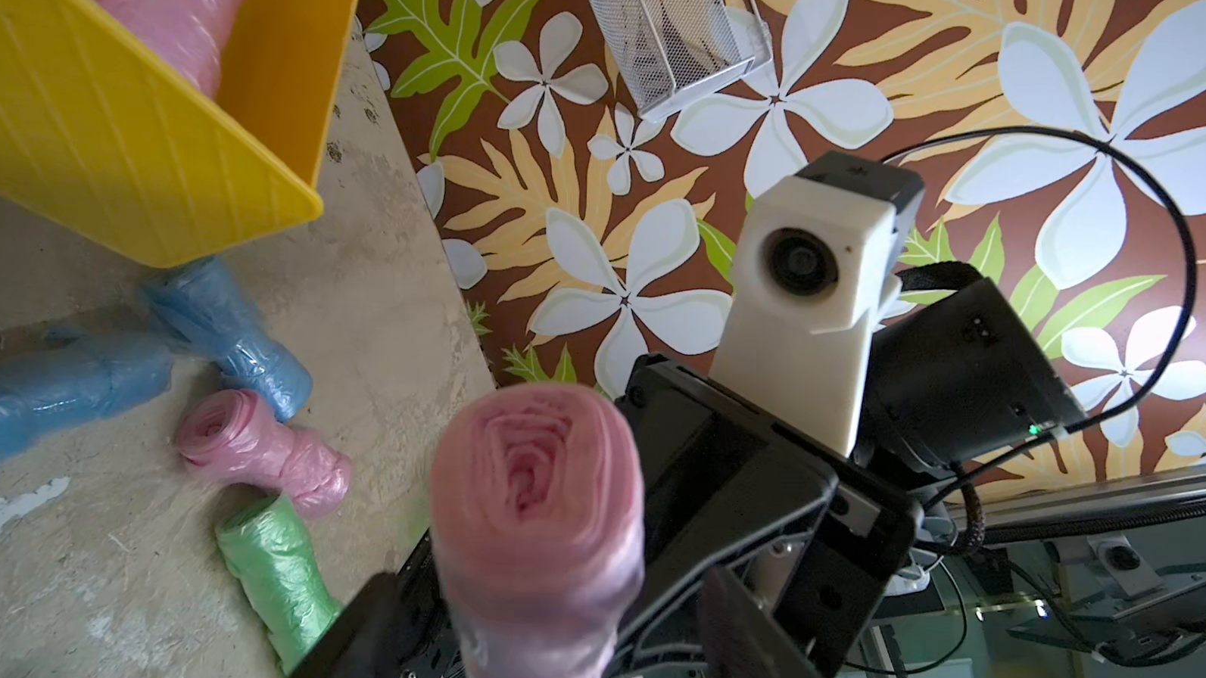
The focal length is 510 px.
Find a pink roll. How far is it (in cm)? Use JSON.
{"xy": [232, 440], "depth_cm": 27.5}
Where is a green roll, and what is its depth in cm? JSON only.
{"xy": [262, 538], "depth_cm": 28.3}
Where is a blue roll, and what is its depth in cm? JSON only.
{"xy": [95, 371], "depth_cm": 22.6}
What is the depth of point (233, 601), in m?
0.29
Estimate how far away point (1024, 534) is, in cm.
59.4
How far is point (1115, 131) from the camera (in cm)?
50.5
